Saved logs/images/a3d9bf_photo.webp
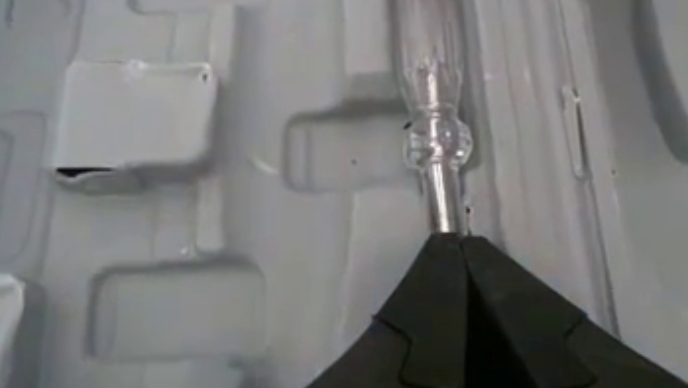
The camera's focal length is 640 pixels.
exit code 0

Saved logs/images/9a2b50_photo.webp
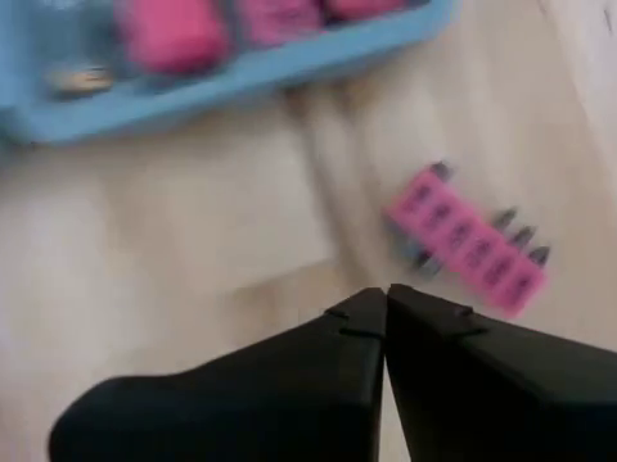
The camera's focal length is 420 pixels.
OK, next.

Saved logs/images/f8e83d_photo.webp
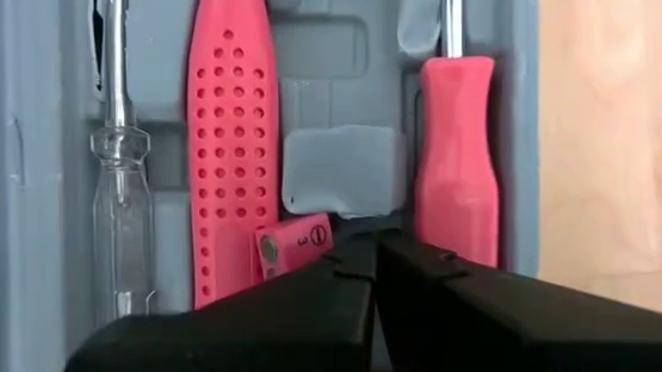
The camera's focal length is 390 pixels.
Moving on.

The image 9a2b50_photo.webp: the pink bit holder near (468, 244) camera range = 0.121 m
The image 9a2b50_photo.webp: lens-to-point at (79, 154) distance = 0.137 m
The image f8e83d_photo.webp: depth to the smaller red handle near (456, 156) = 0.105 m
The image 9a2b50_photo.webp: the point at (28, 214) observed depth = 0.140 m
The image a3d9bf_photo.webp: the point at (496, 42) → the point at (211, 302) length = 0.072 m
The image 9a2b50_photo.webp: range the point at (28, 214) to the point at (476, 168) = 0.142 m
